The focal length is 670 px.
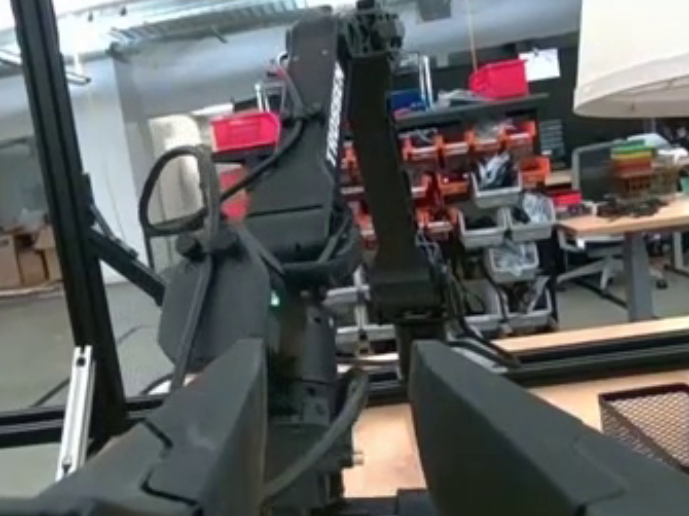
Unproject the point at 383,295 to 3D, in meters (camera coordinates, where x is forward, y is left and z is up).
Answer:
(0.697, -0.038, -0.038)

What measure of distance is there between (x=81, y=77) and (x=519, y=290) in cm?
417.3

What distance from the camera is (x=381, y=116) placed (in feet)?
1.99

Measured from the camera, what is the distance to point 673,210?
96.26 inches

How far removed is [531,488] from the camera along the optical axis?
6.6 centimetres

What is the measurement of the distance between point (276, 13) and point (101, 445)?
4892 millimetres

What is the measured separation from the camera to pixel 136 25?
16.476 ft

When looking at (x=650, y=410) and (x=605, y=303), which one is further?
(x=605, y=303)

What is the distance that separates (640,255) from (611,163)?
0.38m

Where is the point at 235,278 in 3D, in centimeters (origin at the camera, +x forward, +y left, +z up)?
(34.1, 5.8, -1.1)

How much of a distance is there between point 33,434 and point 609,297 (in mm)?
3350

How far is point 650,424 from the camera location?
0.40m

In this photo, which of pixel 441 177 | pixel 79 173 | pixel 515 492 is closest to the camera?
pixel 515 492

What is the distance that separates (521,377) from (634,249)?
2.12 metres

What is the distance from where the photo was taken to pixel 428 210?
2246 millimetres

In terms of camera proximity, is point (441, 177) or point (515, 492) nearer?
point (515, 492)

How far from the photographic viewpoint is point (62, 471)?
625 millimetres

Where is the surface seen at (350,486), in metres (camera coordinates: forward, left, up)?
(0.553, -0.003, -0.189)

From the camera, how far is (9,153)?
509.4cm

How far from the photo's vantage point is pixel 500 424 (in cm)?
7.4

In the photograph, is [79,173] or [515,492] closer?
[515,492]

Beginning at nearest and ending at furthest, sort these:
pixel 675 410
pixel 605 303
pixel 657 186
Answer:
pixel 675 410 < pixel 657 186 < pixel 605 303

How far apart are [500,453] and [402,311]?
638 millimetres
